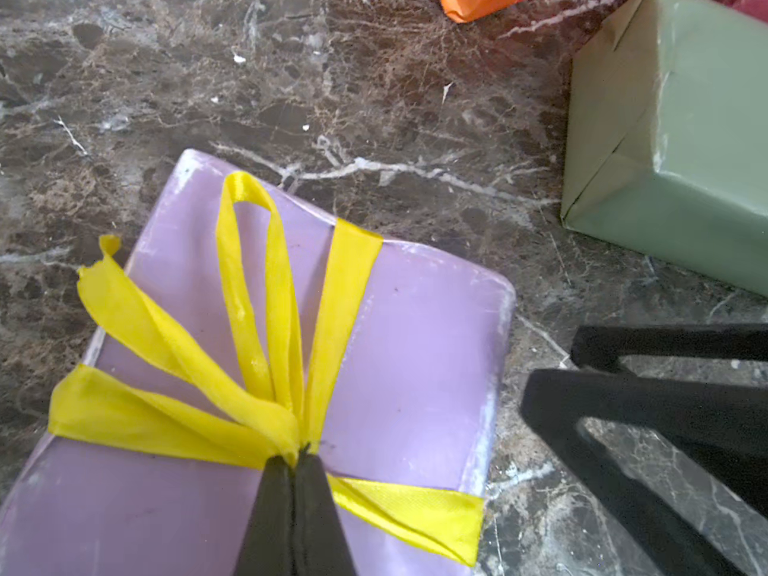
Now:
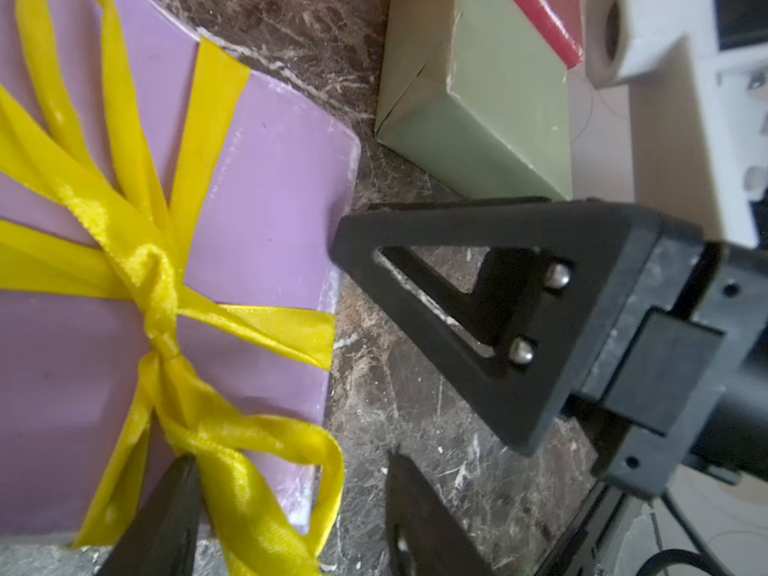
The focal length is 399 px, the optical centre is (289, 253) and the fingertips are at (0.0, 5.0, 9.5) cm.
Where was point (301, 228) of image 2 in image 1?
[441, 395]
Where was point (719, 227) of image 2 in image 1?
out of view
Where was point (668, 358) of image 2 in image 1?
out of view
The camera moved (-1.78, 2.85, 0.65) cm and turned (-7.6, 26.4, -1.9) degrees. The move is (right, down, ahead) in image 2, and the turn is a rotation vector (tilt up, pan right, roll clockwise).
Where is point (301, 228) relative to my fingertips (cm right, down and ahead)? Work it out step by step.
Match in image 1: (441, 395)
Lens distortion: small, but non-square pixels can throw off triangulation
Depth by eye ≈ 13.1 cm
Right of the camera = (x − centre x) × depth / focal length = (301 − 289) × 13.1 / 399 = 0.4 cm
Down from the camera = (y − centre y) × depth / focal length = (228 − 253) × 13.1 / 399 = -0.8 cm
From the fingertips = (right, down, depth) − fingertips = (0.4, -0.8, 13.1) − (0.0, 5.0, 9.5) = (0.4, -5.8, 3.6) cm
If I closed now, would that point be between the fingertips? no
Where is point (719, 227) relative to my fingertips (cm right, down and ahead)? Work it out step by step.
Match in image 1: out of view, so can't triangulate
Depth by eye ≈ 10.9 cm
Right of the camera = (x − centre x) × depth / focal length = (719 − 289) × 10.9 / 399 = 11.7 cm
Down from the camera = (y − centre y) × depth / focal length = (227 − 253) × 10.9 / 399 = -0.7 cm
From the fingertips = (right, down, depth) − fingertips = (11.7, -0.7, 10.9) − (0.0, 5.0, 9.5) = (11.7, -5.7, 1.4) cm
If I closed now, would that point be between the fingertips? no
